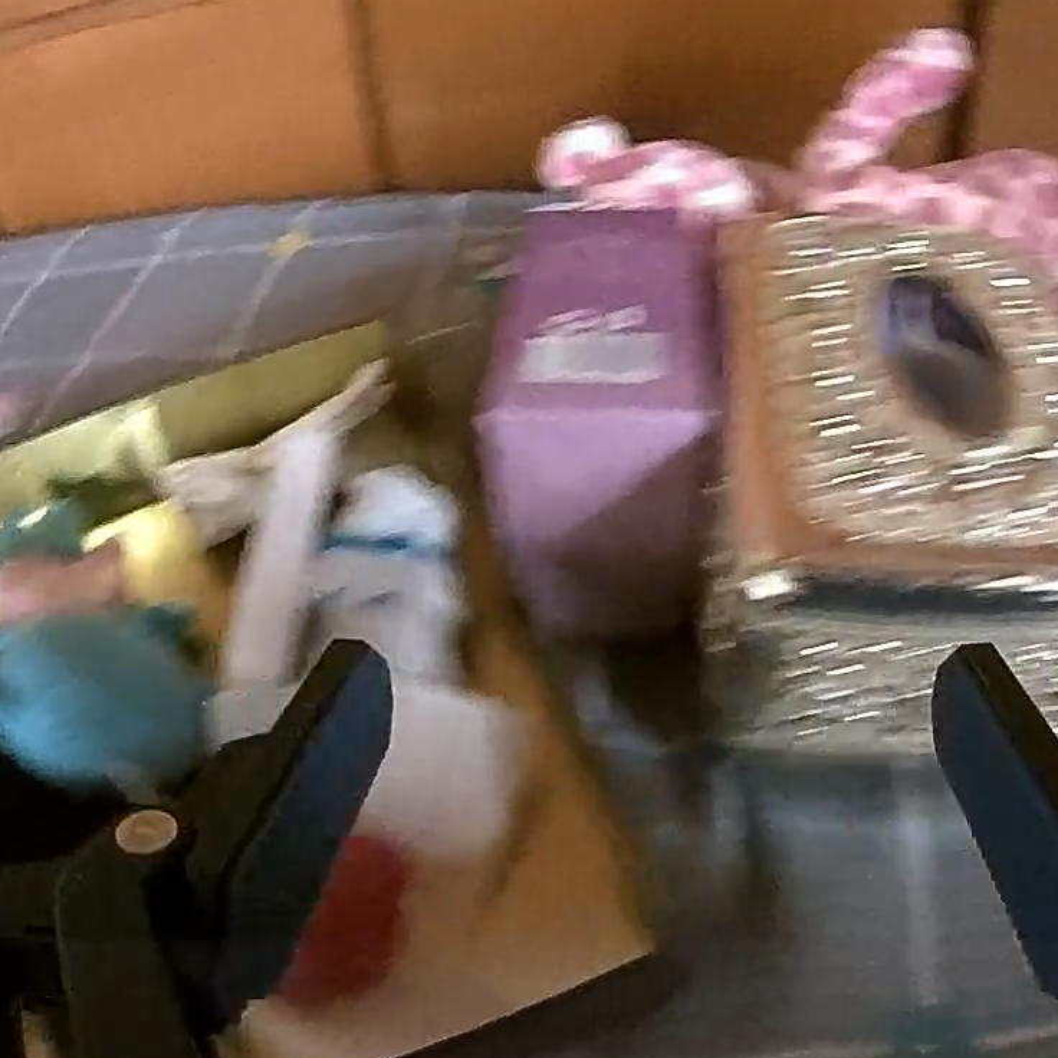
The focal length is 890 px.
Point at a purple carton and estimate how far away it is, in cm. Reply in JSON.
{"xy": [595, 400], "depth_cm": 23.2}
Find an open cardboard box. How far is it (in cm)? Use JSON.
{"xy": [434, 864], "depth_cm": 21.4}
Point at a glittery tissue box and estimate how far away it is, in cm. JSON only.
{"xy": [925, 446], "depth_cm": 21.0}
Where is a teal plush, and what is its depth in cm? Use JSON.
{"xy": [81, 677], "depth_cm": 20.6}
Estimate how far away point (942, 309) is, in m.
0.261
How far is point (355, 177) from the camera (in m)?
0.568
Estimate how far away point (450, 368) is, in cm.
39.9
